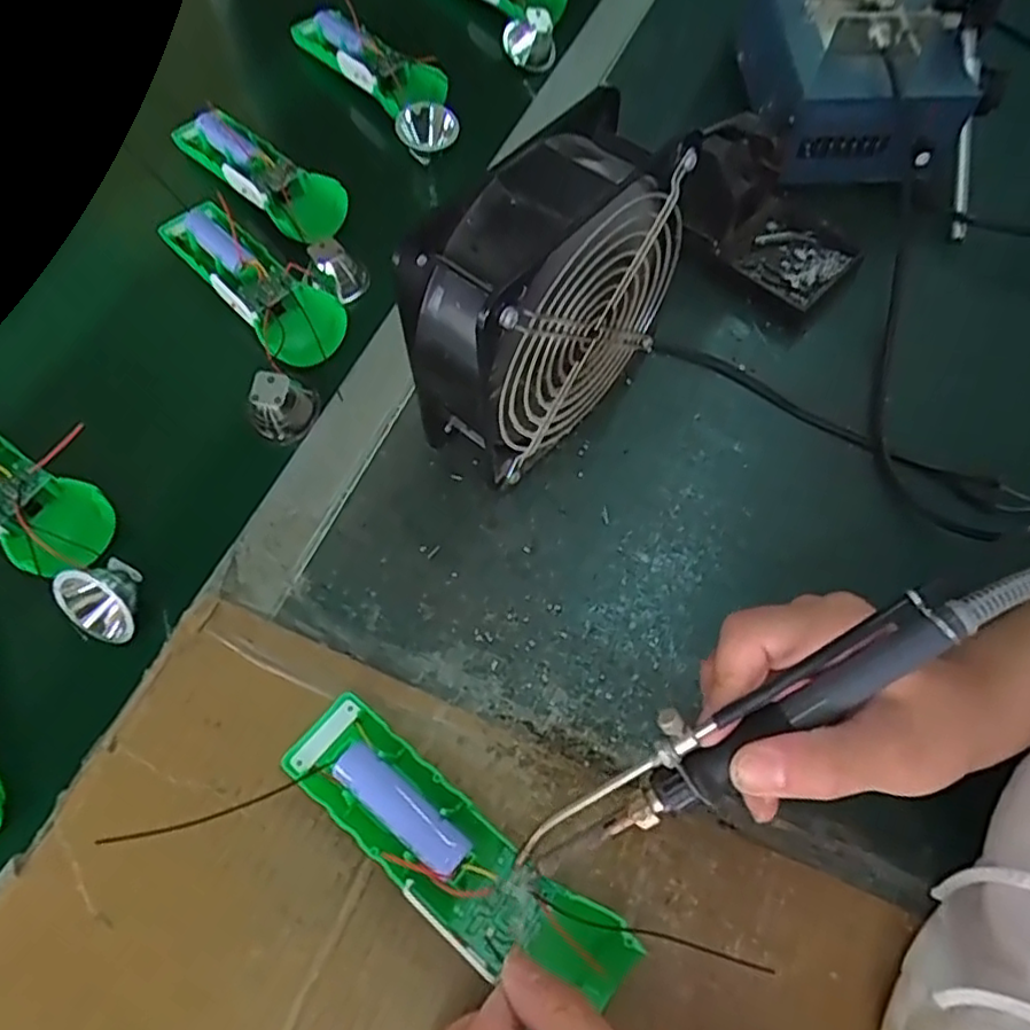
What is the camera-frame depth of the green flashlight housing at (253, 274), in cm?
45.2
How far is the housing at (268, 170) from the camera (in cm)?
47.9
